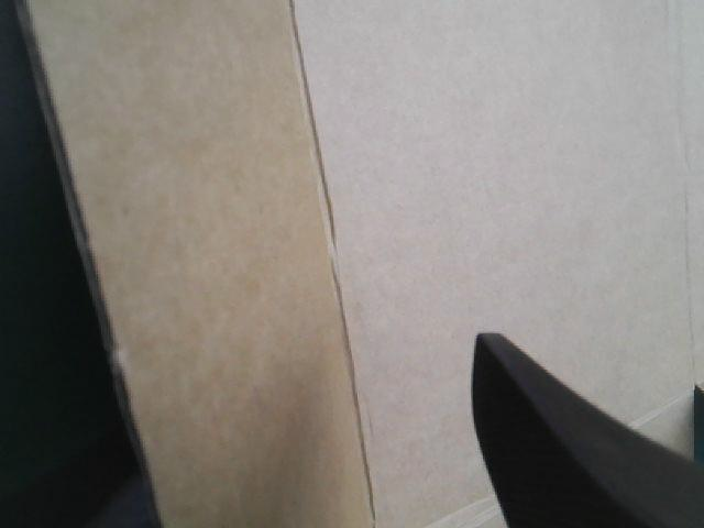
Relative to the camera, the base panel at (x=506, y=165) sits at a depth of 8 inches.
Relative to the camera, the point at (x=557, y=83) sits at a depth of 8 inches.
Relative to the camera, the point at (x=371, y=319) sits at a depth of 7 inches.
